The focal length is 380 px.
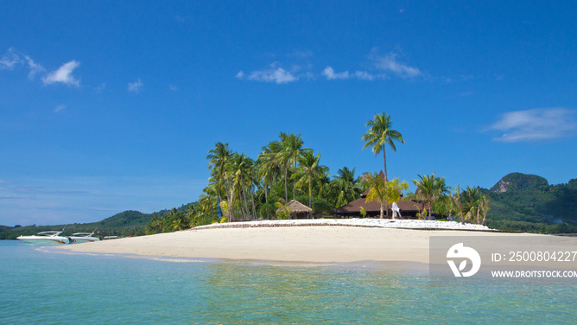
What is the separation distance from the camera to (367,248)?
57.3 feet

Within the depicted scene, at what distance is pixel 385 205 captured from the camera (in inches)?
1690

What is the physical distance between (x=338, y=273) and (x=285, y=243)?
10.2 metres

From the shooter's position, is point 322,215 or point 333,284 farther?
point 322,215

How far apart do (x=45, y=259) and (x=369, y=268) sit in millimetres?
16886

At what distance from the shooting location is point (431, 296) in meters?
8.08

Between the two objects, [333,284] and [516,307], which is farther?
[333,284]

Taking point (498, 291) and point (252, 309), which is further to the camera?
point (498, 291)

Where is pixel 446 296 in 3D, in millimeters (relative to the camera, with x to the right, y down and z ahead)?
(3406, 2909, 8056)

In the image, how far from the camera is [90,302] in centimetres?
830

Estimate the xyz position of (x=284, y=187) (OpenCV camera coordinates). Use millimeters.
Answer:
(-559, 3581, 53984)

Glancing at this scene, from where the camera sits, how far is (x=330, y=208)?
4824cm

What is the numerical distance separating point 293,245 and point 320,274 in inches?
359

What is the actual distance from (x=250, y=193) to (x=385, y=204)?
2212 cm

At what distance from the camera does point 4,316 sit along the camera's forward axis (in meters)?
7.26

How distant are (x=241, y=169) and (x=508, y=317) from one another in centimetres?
4341

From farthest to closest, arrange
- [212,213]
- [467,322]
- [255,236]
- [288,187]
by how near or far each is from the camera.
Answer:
[212,213] > [288,187] > [255,236] > [467,322]

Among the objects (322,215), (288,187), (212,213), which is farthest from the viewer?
(212,213)

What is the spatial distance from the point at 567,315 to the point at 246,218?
48.2m

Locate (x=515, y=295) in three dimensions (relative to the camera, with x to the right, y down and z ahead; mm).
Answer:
(5026, 2946, 8248)

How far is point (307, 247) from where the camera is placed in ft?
62.0

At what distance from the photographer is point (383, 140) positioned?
4337cm

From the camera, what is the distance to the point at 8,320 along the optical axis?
700 centimetres
